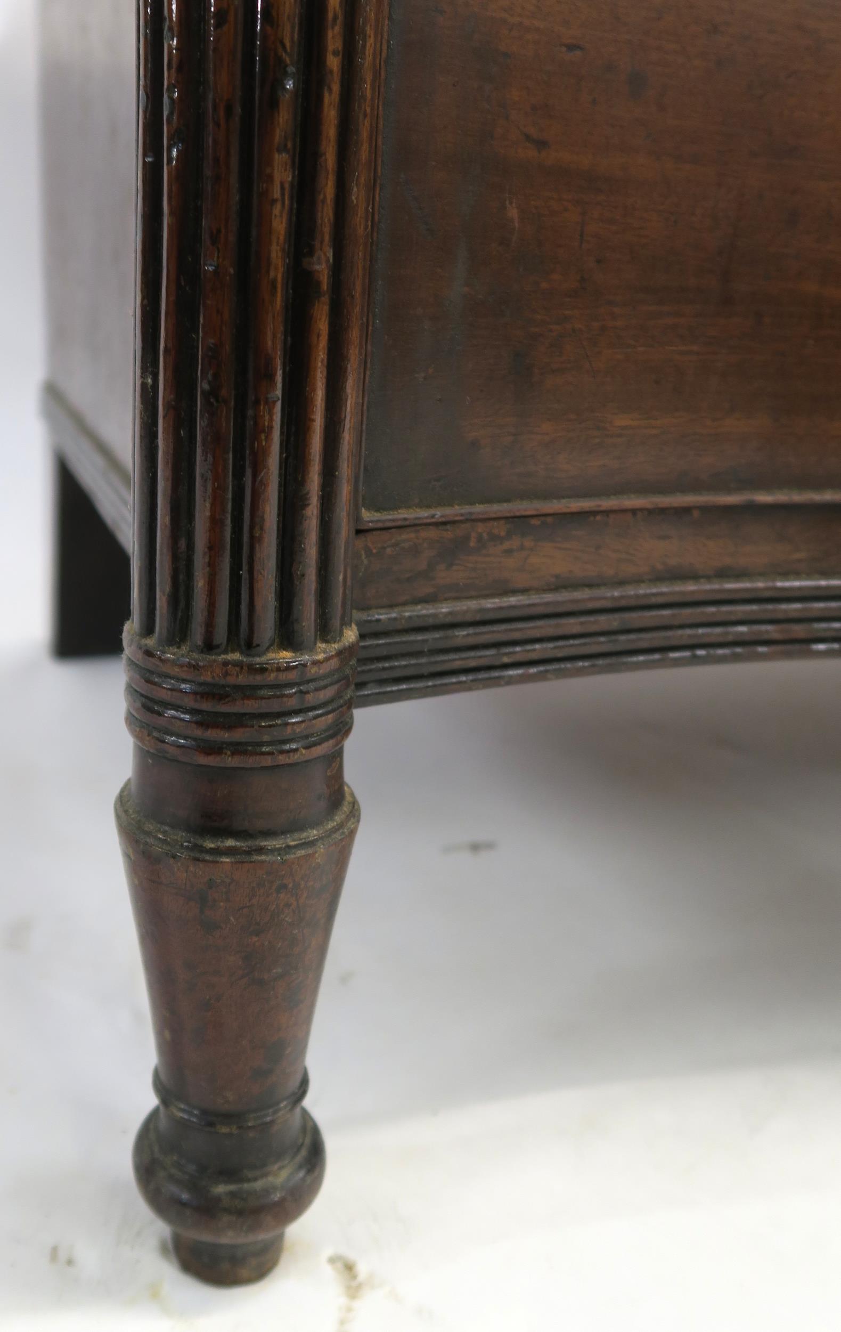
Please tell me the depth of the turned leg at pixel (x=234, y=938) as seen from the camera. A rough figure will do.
21 inches
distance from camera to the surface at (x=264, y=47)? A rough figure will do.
19 inches
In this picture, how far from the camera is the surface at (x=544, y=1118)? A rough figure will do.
26 inches
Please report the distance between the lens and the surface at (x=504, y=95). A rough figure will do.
21 inches
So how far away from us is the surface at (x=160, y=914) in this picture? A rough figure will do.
21 inches
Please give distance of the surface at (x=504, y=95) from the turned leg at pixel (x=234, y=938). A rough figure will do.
9 inches
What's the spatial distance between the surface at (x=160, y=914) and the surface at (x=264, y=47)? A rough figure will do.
9 inches
